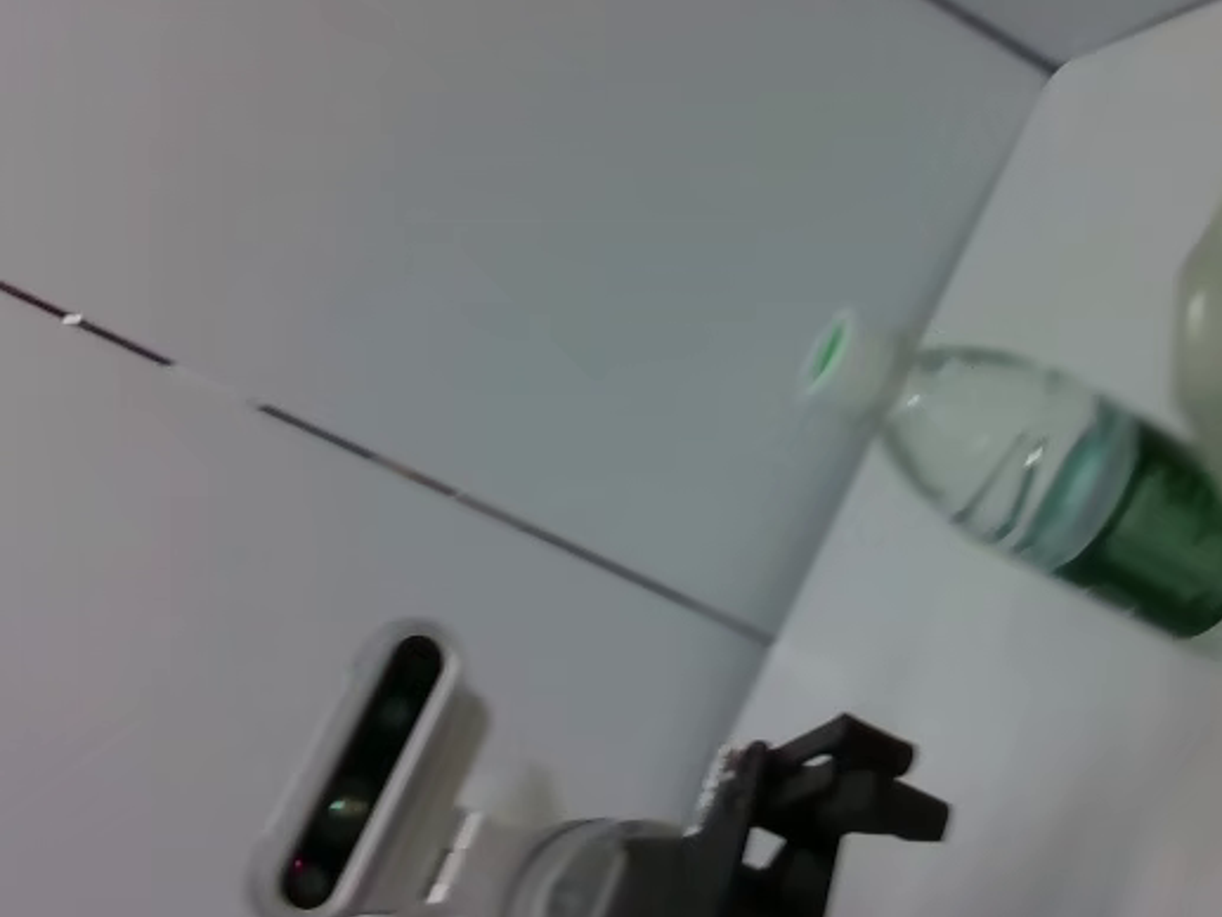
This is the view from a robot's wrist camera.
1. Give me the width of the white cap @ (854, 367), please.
1.2 inches
